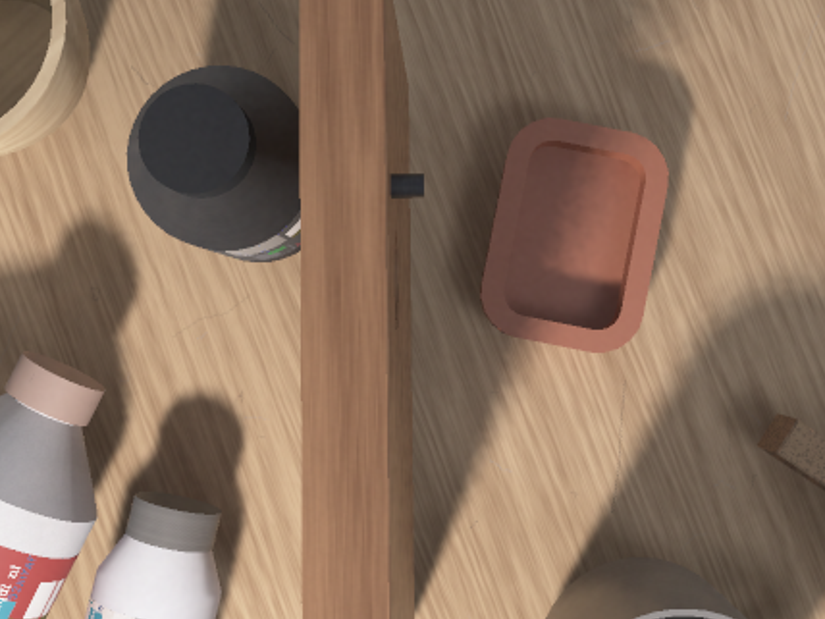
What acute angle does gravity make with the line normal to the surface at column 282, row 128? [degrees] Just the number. 60
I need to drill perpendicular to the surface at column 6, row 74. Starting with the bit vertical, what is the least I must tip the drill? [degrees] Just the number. 0
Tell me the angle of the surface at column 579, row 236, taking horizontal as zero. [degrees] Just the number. 0
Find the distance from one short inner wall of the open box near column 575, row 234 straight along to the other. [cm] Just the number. 6
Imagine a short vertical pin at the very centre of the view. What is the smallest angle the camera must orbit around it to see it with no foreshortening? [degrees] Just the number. 88
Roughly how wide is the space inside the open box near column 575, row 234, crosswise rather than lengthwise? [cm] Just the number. 4
